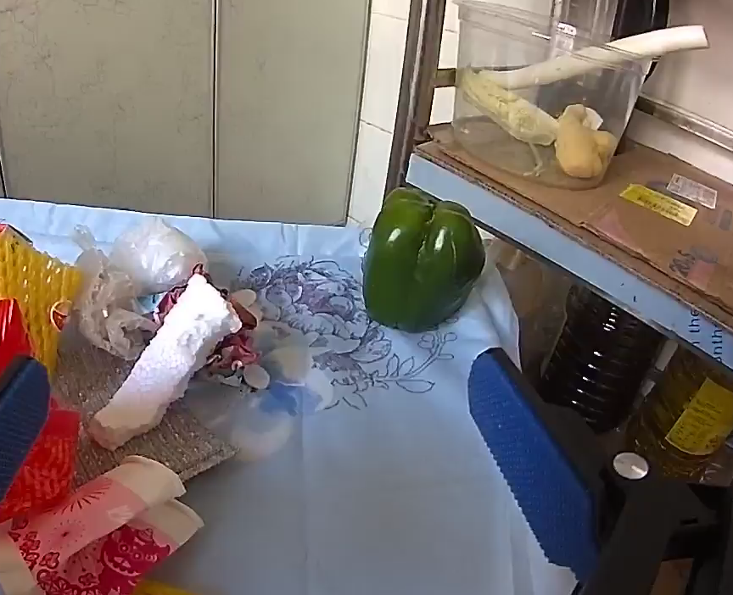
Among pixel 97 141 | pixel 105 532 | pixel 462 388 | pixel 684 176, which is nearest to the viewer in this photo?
pixel 105 532

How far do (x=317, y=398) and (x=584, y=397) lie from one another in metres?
0.591

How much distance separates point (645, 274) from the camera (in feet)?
1.326

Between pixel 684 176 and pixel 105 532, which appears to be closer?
pixel 105 532

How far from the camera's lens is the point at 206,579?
196 mm

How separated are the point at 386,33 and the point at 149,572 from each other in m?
1.054

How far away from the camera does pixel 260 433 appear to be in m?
0.268

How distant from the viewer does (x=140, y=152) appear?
803 mm

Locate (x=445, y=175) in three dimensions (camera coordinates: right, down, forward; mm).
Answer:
(84, -122, 524)

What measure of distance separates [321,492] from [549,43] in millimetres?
486

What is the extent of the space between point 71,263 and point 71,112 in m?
0.487

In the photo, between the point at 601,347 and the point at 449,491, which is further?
the point at 601,347

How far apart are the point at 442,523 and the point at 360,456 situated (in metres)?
0.057

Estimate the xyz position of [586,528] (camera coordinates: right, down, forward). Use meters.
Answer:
(0.036, 0.037, 0.072)

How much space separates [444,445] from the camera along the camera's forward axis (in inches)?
11.01

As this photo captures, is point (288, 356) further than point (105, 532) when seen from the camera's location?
Yes

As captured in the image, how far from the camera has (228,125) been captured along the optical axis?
905mm

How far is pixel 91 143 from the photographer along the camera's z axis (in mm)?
728

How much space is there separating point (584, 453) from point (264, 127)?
0.982 metres

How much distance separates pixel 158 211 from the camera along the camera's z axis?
89.7 centimetres

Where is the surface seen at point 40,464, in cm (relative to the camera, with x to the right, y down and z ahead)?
(-12.2, 7.2, 16.9)

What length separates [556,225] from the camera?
0.449 meters

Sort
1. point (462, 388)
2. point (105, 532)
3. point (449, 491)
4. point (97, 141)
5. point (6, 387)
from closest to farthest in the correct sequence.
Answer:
point (6, 387)
point (105, 532)
point (449, 491)
point (462, 388)
point (97, 141)
